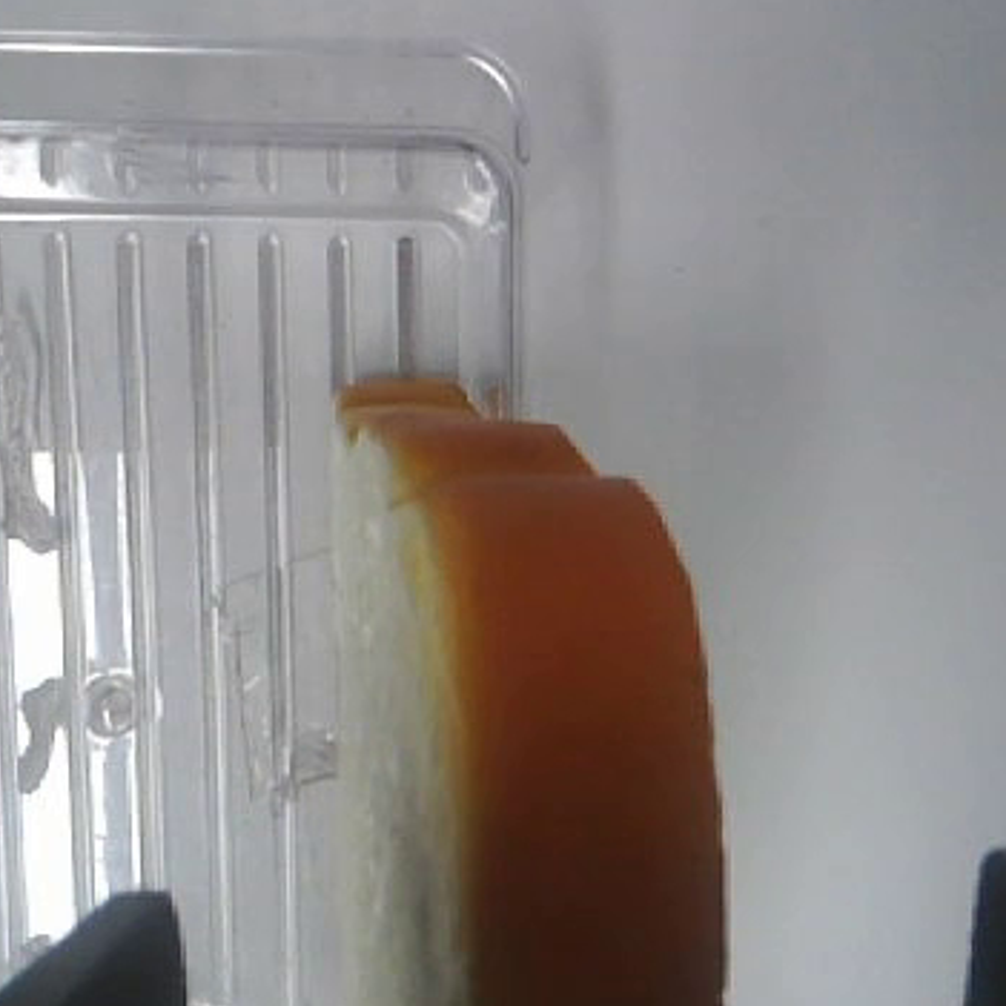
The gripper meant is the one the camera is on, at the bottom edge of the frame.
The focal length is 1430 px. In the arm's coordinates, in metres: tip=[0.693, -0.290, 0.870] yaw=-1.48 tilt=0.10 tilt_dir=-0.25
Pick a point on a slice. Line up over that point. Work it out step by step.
Slice: at (531, 795)
Spot straight below the gripper: (554, 973)
Error right in the image ≈ -0.002 m
Error up in the image ≈ 0.018 m
Image right, in the arm's axes = (cos(yaw), sin(yaw)) = (cos(-1.48), sin(-1.48)) = (0.091, -0.996)
Image up, in the arm's axes = (-sin(yaw), cos(yaw)) = (0.996, 0.091)
Move = error right · image right + error up · image up = -0.002 · (0.091, -0.996) + 0.018 · (0.996, 0.091) = (0.018, 0.004) m
Goal = tip + move = (0.693, -0.290) + (0.018, 0.004) = (0.711, -0.286) m
Distance to move = √(0.018² + 0.004²) = 0.018 m
Lined up before the move (within 0.02 m)? 0.018 < 0.02, so yes
